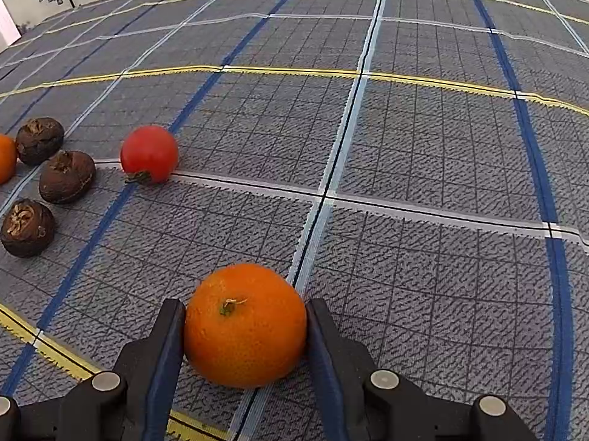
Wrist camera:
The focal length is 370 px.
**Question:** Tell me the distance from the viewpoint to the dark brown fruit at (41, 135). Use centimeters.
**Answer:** 24

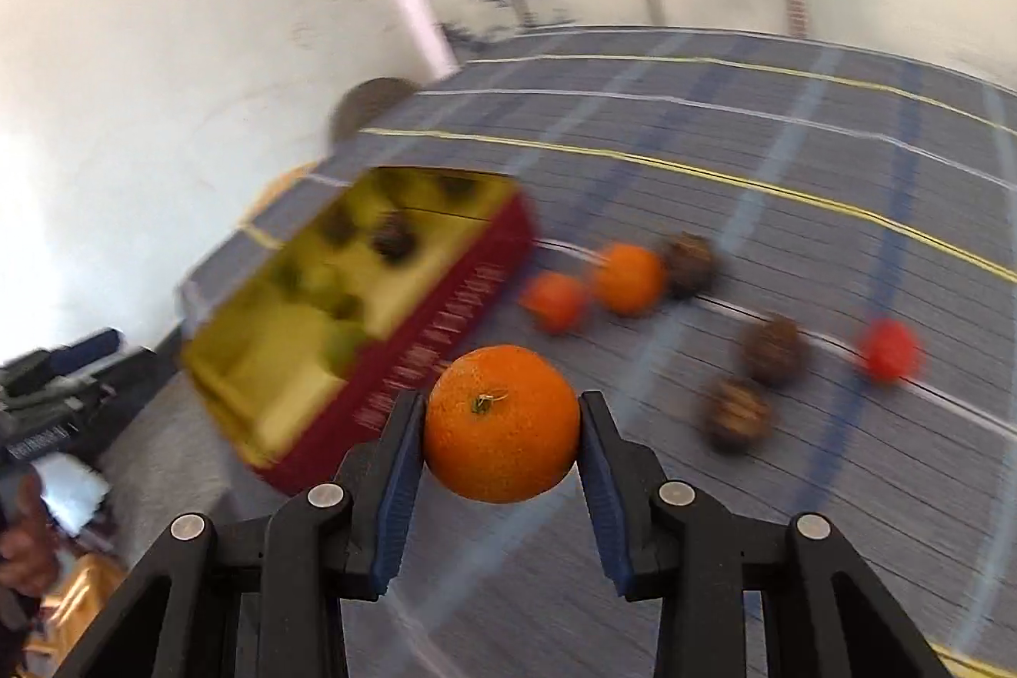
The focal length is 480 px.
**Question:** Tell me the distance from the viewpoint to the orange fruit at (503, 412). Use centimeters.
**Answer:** 10

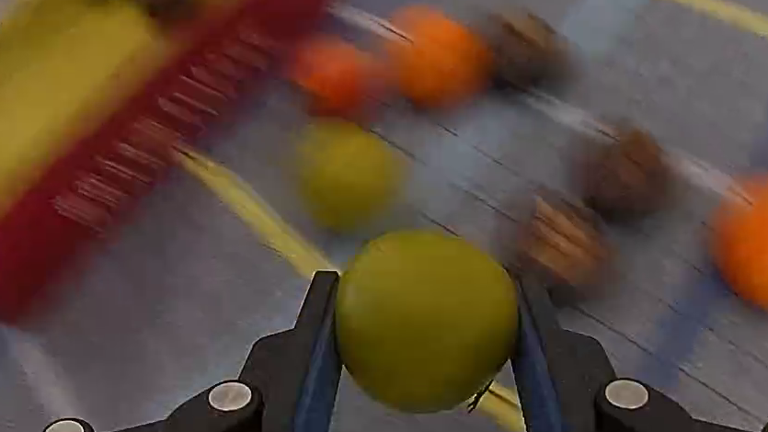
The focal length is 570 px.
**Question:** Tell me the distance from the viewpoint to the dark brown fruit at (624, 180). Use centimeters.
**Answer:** 17

